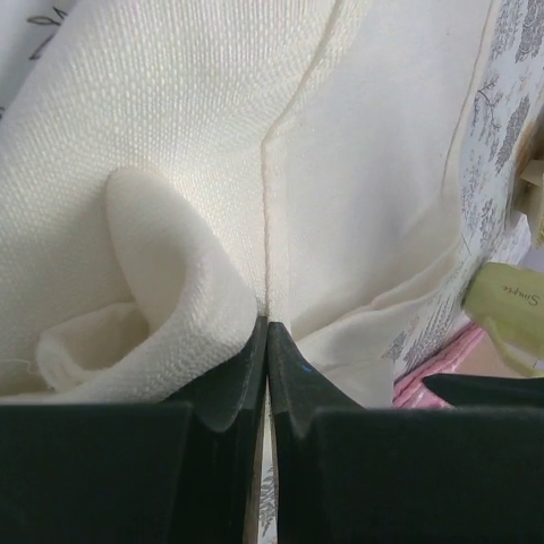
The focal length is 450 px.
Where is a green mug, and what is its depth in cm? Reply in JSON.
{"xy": [540, 314], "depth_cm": 41.5}
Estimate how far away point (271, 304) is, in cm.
15.1
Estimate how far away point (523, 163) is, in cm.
43.4
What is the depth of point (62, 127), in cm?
7.5
